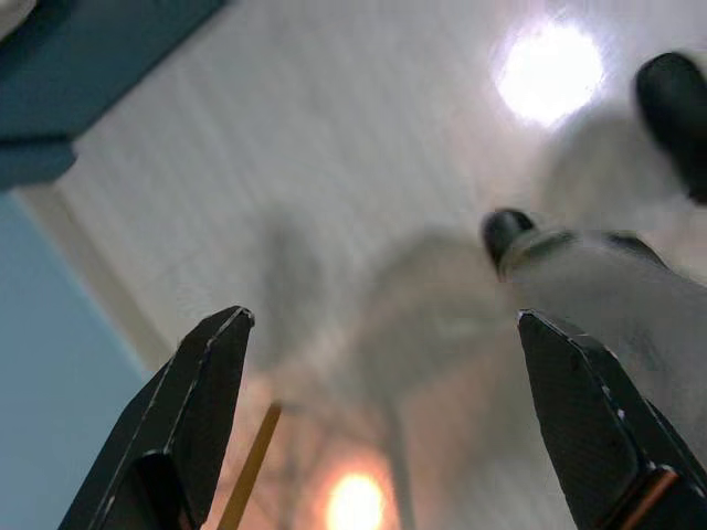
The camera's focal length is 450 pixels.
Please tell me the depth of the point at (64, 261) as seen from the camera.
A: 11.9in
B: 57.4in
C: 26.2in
C
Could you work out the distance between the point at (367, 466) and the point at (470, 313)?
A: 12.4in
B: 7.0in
A
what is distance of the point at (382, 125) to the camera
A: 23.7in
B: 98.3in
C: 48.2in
A
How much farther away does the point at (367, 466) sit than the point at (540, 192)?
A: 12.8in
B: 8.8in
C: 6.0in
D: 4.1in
C
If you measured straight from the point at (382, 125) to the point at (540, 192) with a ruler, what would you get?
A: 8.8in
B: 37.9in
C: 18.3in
A
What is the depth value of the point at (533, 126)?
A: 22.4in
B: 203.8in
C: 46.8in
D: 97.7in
A
